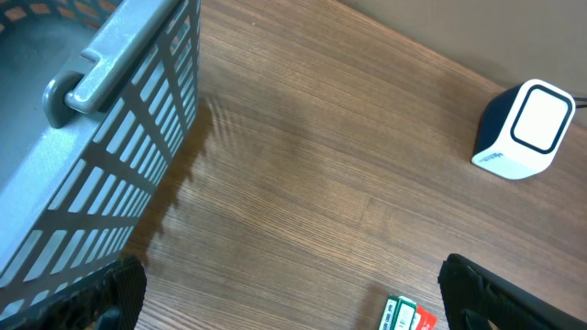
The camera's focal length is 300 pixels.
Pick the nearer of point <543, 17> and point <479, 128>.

Point <543, 17>

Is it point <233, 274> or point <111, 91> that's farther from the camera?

Point <233, 274>

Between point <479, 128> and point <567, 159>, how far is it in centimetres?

About 17 centimetres

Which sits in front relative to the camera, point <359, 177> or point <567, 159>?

Point <359, 177>

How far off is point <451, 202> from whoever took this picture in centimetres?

About 44 centimetres

